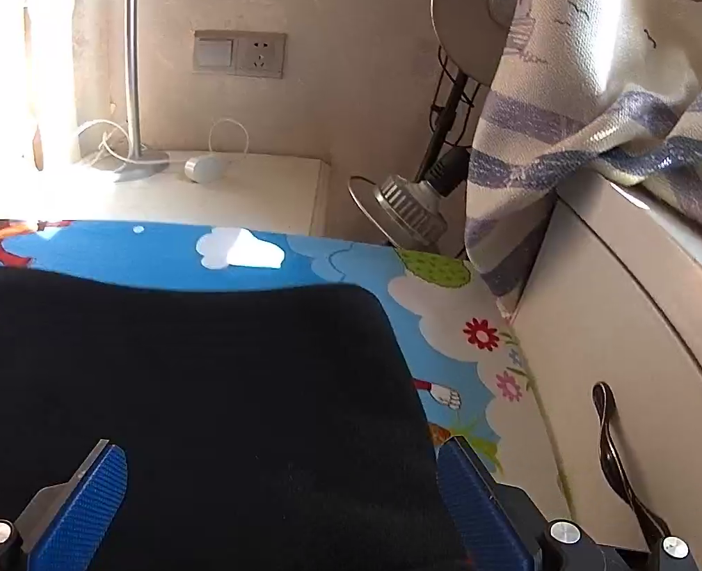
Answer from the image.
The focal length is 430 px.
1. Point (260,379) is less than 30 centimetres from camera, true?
yes
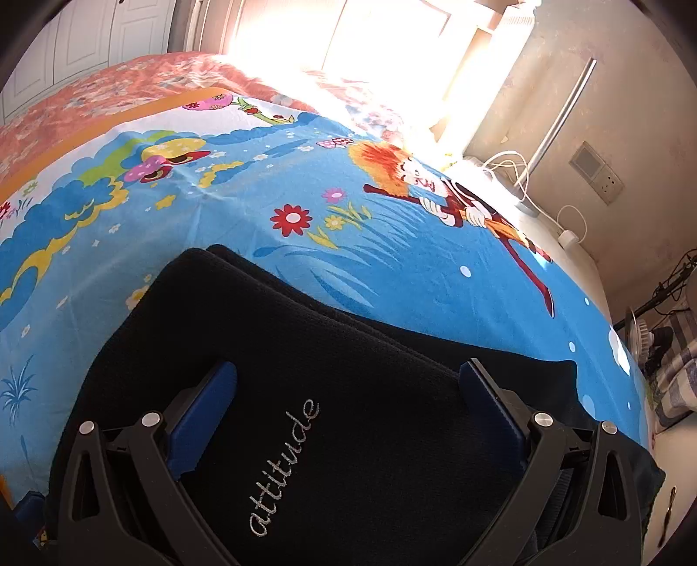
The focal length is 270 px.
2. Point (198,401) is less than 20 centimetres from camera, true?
yes
